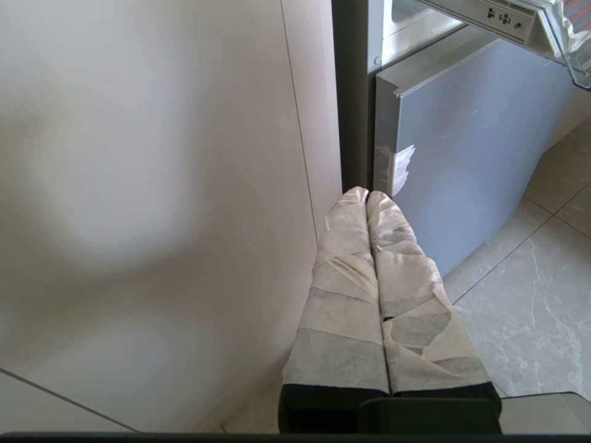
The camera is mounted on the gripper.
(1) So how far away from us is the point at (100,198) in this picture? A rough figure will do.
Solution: Looks like 44 centimeters.
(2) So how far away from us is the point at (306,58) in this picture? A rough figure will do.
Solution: Looks like 49 centimeters.
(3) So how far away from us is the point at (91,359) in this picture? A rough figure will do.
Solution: Looks like 59 centimeters.
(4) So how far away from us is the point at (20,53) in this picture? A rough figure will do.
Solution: Looks like 32 centimeters.
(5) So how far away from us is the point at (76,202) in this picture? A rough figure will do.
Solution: Looks like 42 centimeters.
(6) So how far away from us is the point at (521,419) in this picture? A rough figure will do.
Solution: Looks like 71 centimeters.
